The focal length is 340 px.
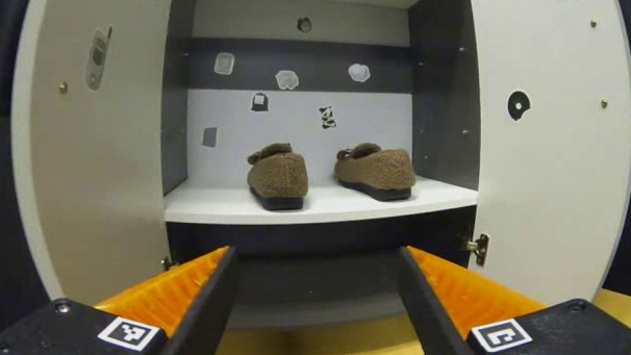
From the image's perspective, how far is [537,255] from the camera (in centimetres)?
33.1

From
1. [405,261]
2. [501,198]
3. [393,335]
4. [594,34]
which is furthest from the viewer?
[393,335]

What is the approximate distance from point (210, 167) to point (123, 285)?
1.439 feet

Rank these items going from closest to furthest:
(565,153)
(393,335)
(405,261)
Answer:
1. (405,261)
2. (565,153)
3. (393,335)

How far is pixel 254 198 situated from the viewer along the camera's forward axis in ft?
1.693

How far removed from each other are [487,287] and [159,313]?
0.380 ft

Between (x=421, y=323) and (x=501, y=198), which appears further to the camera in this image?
(x=501, y=198)

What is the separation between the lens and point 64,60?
0.143 meters

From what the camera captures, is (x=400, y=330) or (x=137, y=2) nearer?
(x=137, y=2)

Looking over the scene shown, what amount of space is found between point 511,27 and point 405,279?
1.283ft

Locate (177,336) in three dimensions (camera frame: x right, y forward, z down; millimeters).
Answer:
(-40, 84, 57)

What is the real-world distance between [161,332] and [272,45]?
2.102 feet

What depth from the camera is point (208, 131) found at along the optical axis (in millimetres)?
632

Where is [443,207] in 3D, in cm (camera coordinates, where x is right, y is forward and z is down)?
(18.0, 45.4, 5.6)

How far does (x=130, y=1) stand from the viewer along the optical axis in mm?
219

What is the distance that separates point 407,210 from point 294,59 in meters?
0.407

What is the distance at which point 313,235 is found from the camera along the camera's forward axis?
0.709 m

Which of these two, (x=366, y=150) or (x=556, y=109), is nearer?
(x=556, y=109)

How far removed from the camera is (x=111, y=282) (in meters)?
0.216

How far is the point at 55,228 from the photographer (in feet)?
0.483

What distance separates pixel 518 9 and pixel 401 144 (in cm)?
43.4

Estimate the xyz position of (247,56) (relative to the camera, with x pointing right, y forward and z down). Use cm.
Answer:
(-13.8, 60.9, -26.7)

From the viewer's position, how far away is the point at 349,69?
659 mm
